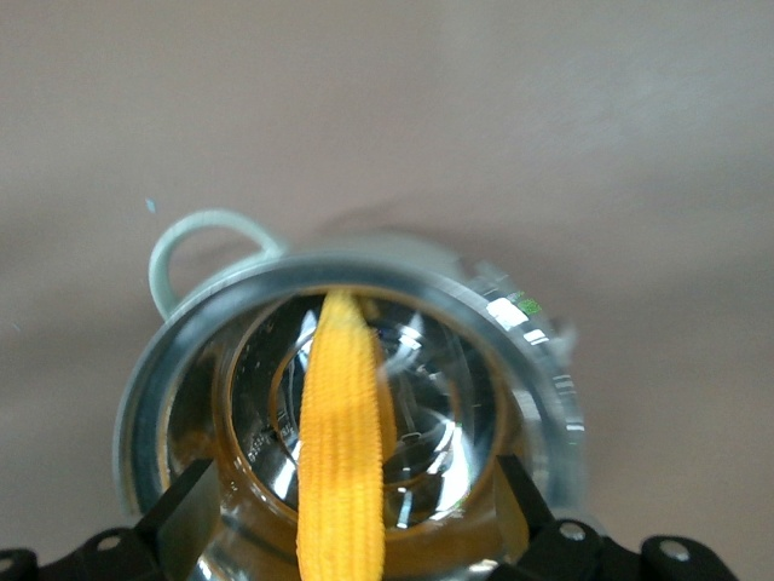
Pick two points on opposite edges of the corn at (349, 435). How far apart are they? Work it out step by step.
Physical span ≈ 4.0 cm
Opposite edges: (300, 435), (381, 435)
Apparent span = 381 - 300 = 81 px
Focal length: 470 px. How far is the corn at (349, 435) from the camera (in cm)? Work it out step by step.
Distance from the camera = focal length × physical span / apparent span = 470 × 4.0 / 81 = 23.2 cm
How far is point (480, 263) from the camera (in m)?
0.341
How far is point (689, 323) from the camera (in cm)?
33.6
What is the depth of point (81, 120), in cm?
34.8
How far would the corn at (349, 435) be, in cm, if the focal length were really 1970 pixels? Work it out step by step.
Distance from the camera = focal length × physical span / apparent span = 1970 × 4.0 / 81 = 97.3 cm
